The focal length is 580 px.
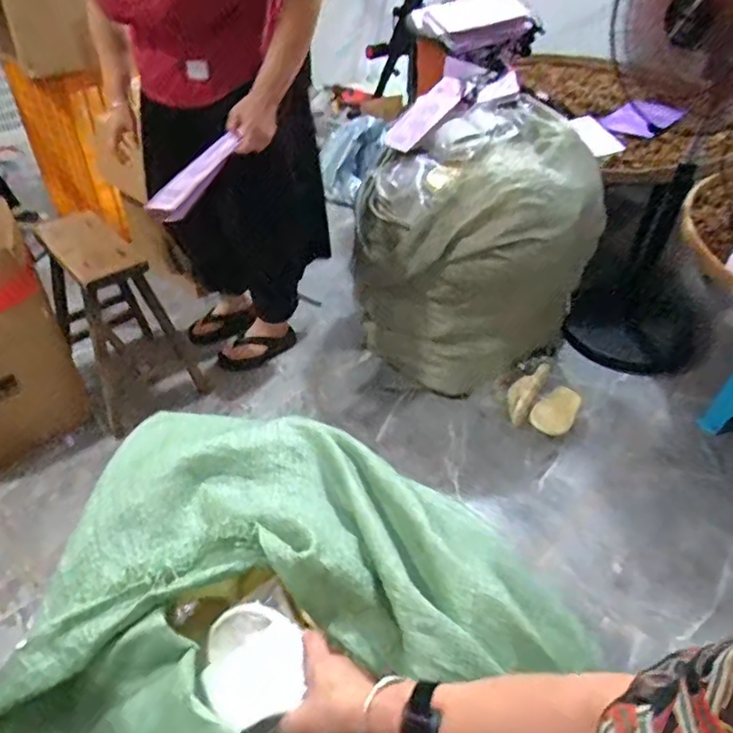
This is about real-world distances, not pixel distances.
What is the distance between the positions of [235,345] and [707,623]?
138.7 centimetres

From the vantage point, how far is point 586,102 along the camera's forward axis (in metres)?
2.217

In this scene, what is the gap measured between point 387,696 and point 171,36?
1228 millimetres

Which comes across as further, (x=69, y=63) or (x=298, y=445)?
(x=69, y=63)

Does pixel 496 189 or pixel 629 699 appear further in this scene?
pixel 496 189

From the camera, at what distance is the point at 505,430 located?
5.131ft

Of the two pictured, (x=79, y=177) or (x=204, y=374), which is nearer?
(x=204, y=374)

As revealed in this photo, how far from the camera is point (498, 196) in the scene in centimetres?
127.1

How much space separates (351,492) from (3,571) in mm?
899

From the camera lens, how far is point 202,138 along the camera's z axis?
1383 millimetres

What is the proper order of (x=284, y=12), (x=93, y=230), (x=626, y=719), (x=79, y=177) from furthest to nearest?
(x=79, y=177) → (x=93, y=230) → (x=284, y=12) → (x=626, y=719)

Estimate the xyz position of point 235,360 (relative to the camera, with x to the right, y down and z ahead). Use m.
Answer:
(-0.396, -0.019, 1.762)

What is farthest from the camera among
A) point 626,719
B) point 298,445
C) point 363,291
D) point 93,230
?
point 363,291

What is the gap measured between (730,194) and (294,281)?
1317 millimetres

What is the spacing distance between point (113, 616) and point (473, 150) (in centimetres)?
119.4

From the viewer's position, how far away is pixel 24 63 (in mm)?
1808

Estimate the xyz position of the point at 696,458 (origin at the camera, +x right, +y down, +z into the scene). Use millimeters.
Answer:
(914, 256, 1597)

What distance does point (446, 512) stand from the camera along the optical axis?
0.880m

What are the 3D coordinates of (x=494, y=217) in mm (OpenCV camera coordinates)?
(289, -335, 1306)

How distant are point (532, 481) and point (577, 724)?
1.100 metres

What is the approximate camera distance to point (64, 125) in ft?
6.651

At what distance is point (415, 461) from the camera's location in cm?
154.3

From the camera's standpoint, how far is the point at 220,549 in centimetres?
75.6
